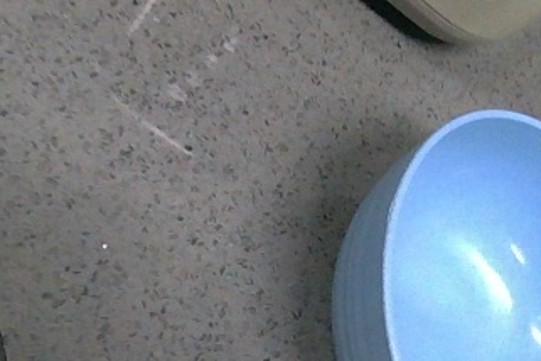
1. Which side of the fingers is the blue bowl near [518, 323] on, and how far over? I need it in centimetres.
right by 11.3 cm
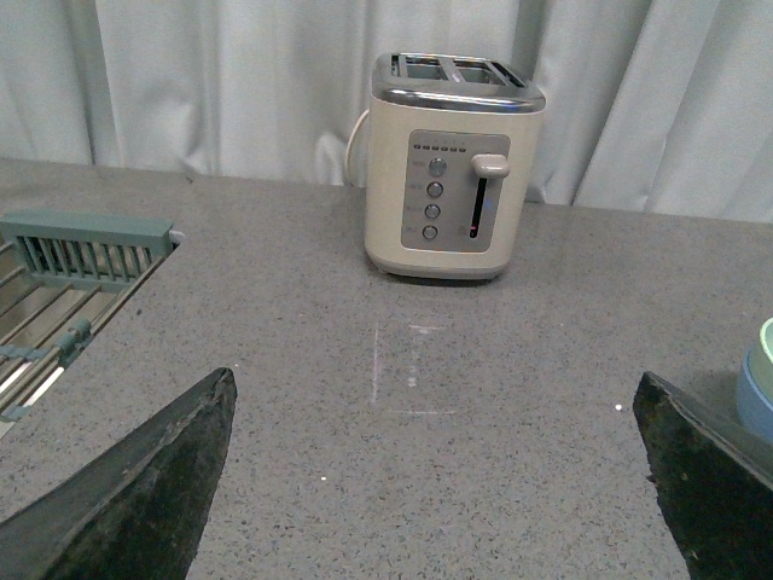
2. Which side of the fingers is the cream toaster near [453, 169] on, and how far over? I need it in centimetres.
right by 4.9 cm
